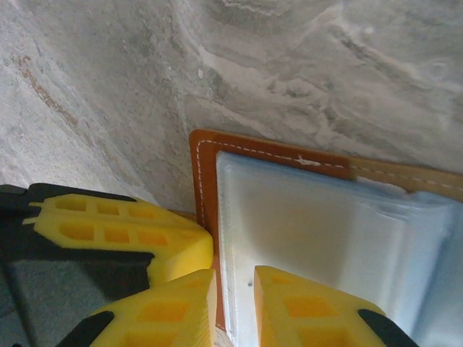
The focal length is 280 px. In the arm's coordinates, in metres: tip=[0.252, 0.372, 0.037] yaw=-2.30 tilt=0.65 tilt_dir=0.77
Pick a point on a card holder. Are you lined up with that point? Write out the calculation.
Card holder: at (204, 181)
Where the gripper would land if lowered straight down: (257, 259)
Gap right in the picture ≈ -0.026 m
Gap up in the picture ≈ 0.023 m
Picture right, in the arm's axes = (cos(yaw), sin(yaw)) = (cos(-2.30), sin(-2.30)) = (-0.666, -0.746)
Picture up, in the arm's axes = (-sin(yaw), cos(yaw)) = (0.746, -0.666)
Move = gap right · picture right + gap up · picture up = -0.026 · (-0.666, -0.746) + 0.023 · (0.746, -0.666) = (0.034, 0.004) m
New position = tip + move = (0.252, 0.372) + (0.034, 0.004) = (0.286, 0.376) m
Length of the move = √(0.034² + 0.004²) = 0.034 m
Lined up (within 0.02 m)? 0.034 ≥ 0.02, so no
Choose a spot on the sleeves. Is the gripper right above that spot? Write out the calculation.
Sleeves: at (311, 231)
Where the gripper would land if lowered straight down: (257, 259)
Gap right in the picture ≈ 0.018 m
Gap up in the picture ≈ 0.019 m
Picture right, in the arm's axes = (cos(yaw), sin(yaw)) = (cos(-2.30), sin(-2.30)) = (-0.666, -0.746)
Picture up, in the arm's axes = (-sin(yaw), cos(yaw)) = (0.746, -0.666)
Move = gap right · picture right + gap up · picture up = 0.018 · (-0.666, -0.746) + 0.019 · (0.746, -0.666) = (0.002, -0.026) m
New position = tip + move = (0.252, 0.372) + (0.002, -0.026) = (0.254, 0.346) m
Length of the move = √(0.002² + (-0.026)²) = 0.026 m
Lined up (within 0.02 m)? 0.026 ≥ 0.02, so no
